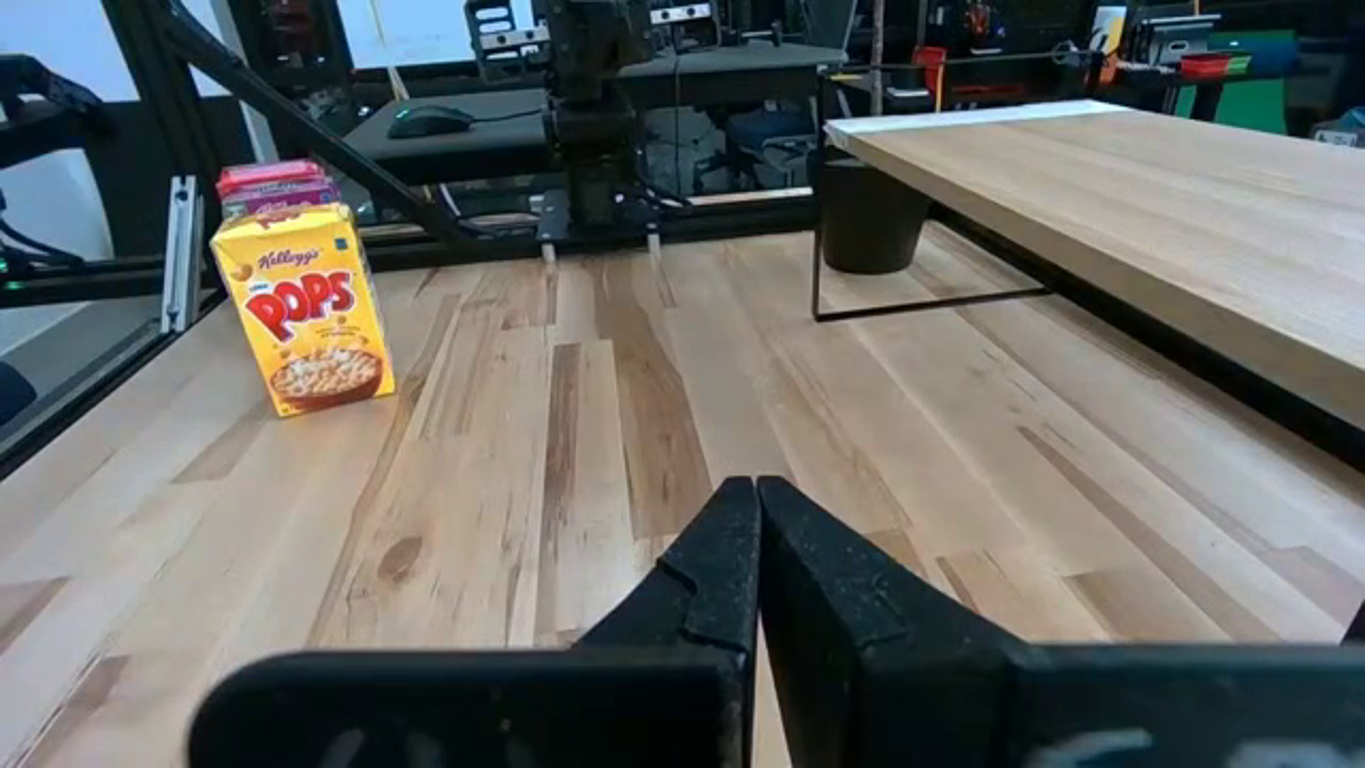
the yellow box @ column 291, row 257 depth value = 40.9 cm
